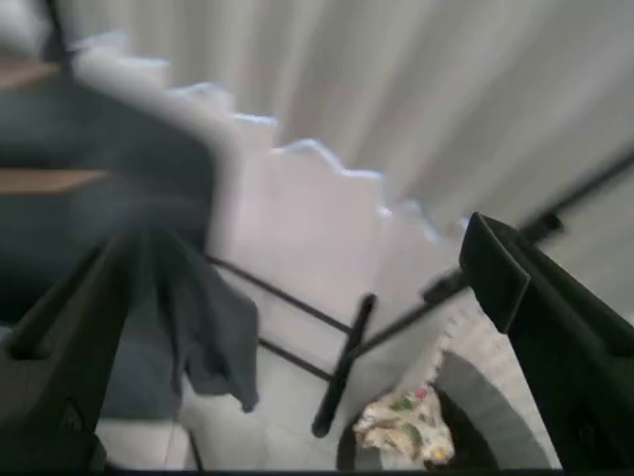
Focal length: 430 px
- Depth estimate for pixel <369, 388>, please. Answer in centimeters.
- Around 112.3 cm.
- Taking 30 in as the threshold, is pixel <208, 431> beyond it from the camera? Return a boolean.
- true
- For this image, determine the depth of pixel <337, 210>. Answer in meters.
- Depth: 1.353 m.
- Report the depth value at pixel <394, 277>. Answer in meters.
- Somewhere near 1.307 m.
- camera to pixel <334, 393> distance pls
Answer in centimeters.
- The camera is 107.5 cm from pixel <334, 393>.
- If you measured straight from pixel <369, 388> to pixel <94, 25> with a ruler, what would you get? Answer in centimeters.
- It comes to 141.3 cm.
